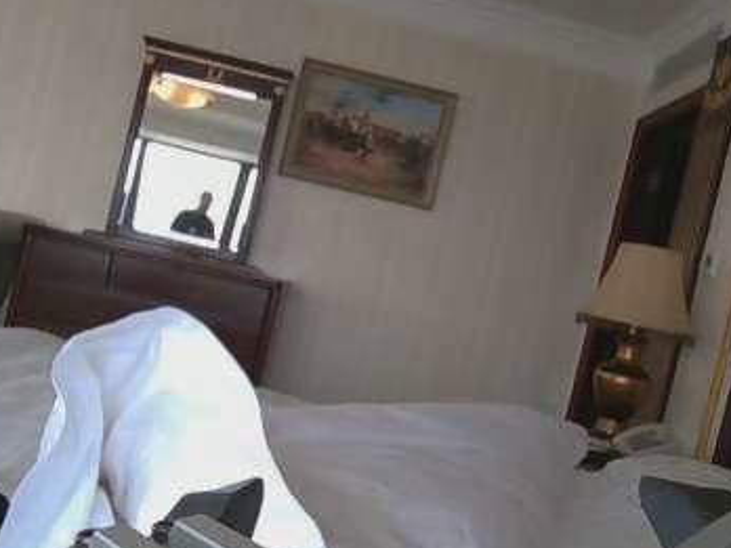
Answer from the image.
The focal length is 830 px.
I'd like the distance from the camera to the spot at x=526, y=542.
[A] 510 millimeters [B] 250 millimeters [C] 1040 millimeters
C
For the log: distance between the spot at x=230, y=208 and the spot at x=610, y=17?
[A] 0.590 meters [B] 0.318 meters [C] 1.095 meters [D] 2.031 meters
D
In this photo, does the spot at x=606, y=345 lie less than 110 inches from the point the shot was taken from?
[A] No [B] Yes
A
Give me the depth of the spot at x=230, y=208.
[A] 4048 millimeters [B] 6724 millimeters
A
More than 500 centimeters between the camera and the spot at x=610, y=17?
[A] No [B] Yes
A
